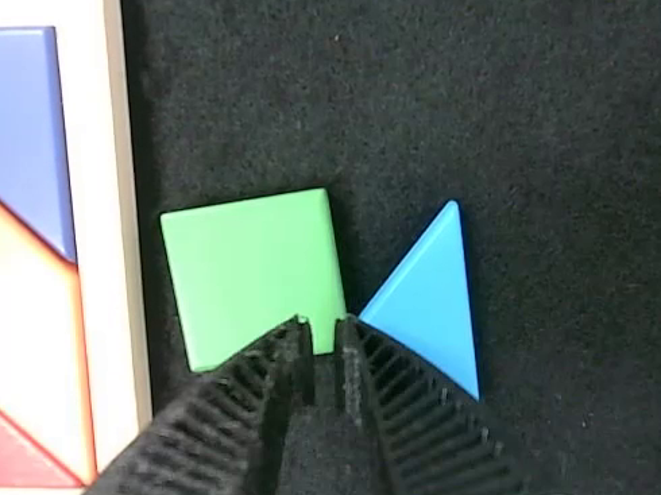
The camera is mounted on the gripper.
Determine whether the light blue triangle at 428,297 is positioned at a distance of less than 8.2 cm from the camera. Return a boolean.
False
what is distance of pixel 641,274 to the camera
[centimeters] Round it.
Around 14 cm.
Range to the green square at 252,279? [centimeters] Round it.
Around 14 cm.
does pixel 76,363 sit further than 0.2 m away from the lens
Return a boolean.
False
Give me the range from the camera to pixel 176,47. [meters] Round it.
Around 0.14 m.
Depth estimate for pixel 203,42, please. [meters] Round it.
Around 0.14 m.
